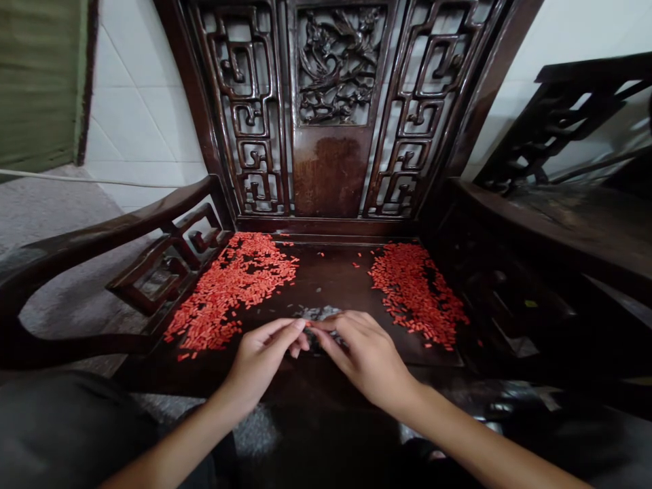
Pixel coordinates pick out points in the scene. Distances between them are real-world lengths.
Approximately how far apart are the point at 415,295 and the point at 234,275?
40.7 cm

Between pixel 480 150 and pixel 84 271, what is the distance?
4.027 ft

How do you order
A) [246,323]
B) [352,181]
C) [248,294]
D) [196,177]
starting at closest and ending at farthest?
[246,323] < [248,294] < [352,181] < [196,177]

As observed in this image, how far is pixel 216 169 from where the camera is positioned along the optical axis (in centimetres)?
49.7

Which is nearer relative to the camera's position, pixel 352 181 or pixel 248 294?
pixel 248 294

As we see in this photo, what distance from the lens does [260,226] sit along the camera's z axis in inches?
24.98

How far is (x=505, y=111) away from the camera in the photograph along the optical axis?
1.603 feet

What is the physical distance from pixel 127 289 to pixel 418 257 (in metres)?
0.599

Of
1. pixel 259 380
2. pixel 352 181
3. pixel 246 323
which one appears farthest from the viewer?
pixel 352 181

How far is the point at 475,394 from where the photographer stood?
324 mm

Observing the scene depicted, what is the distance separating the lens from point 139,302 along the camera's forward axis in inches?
12.08

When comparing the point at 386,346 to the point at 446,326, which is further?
the point at 446,326

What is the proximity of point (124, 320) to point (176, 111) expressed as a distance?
89.1 cm

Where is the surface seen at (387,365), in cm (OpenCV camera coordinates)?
(6.5, 17.0, 23.3)

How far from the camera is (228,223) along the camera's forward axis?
1.964 feet

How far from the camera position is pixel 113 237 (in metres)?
0.250

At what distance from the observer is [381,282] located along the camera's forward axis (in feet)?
1.623

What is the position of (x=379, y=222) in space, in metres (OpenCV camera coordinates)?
(0.150, -0.085, 0.617)

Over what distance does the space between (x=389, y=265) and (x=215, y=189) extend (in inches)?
19.91

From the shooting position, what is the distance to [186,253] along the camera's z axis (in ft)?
1.372

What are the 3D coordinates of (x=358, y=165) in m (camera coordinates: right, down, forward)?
(0.073, -0.242, 0.499)

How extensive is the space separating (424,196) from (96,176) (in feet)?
3.088

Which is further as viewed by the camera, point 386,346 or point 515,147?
point 515,147
